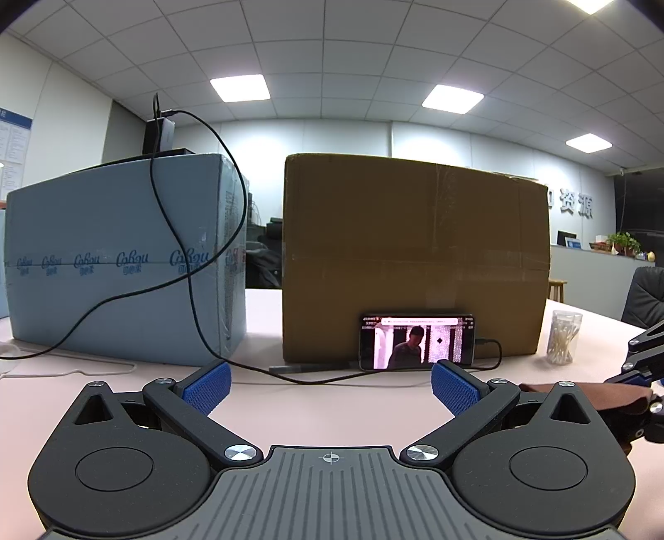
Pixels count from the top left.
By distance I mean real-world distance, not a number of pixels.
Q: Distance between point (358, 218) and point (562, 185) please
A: 543.8 cm
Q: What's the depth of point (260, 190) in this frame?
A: 388.6 cm
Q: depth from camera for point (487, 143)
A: 385.8 cm
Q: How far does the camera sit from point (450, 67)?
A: 225.7 cm
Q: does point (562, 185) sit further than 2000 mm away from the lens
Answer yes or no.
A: yes
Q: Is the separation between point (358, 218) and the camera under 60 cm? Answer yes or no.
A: yes
